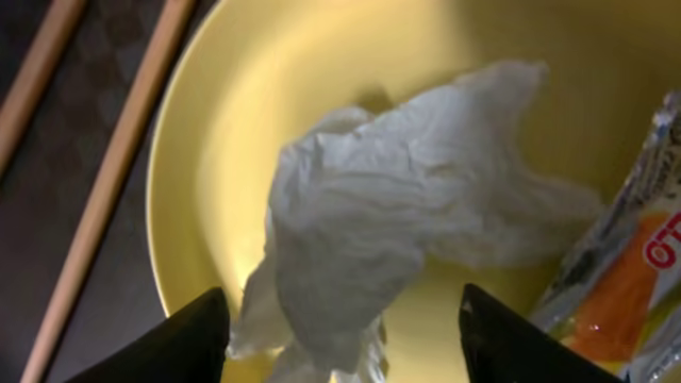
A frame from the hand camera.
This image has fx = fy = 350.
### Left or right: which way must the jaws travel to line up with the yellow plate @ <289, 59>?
Left.

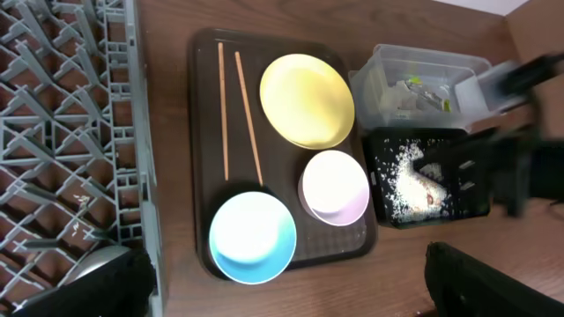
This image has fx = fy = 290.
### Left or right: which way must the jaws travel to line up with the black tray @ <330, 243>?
Right.

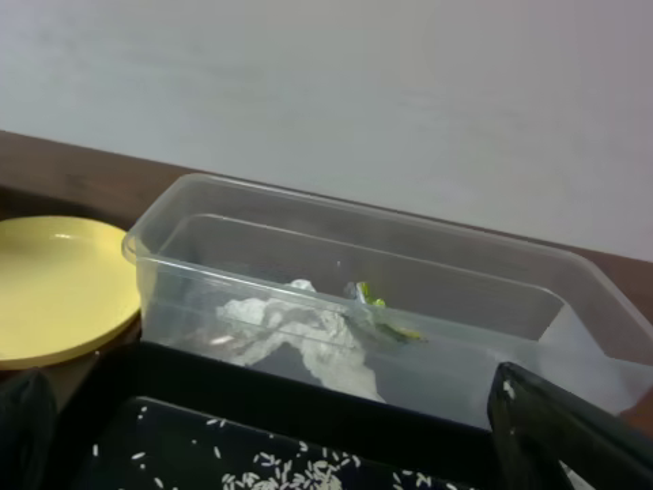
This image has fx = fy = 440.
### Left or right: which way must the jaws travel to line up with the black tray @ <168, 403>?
Left.

